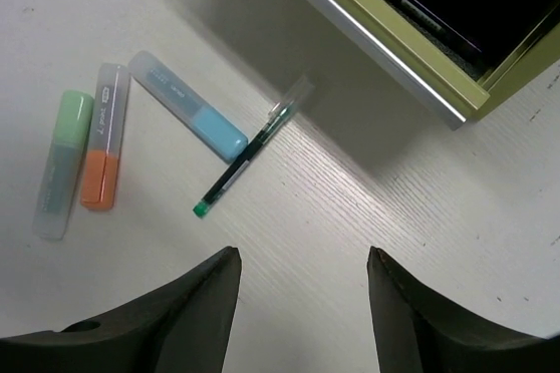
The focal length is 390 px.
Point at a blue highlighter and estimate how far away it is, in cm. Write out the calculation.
Location: (156, 77)
Endpoints: (176, 116), (196, 94)
Apparent span = √((196 − 176)² + (116 − 94)²) = 30 px
Actual span ≈ 2.4 cm
Depth = focal length × actual span / apparent span = 390 × 2.4 / 30 = 31.2 cm
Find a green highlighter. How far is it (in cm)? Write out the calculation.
Location: (73, 116)
Endpoints: (46, 237), (80, 92)
Apparent span = √((80 − 46)² + (237 − 92)²) = 149 px
Actual span ≈ 11.9 cm
Depth = focal length × actual span / apparent span = 390 × 11.9 / 149 = 31.1 cm
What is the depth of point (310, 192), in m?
0.32
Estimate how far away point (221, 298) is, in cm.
12.3
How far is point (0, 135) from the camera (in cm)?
32.2
